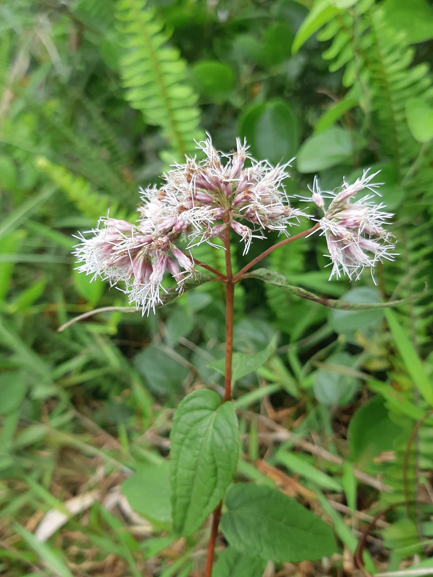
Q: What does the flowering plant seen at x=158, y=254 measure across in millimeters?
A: 78 mm wide.
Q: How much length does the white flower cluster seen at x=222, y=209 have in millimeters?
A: around 74 mm
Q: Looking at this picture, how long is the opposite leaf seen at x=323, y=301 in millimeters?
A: around 38 mm
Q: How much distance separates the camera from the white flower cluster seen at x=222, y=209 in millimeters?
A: I'd estimate 107 mm.
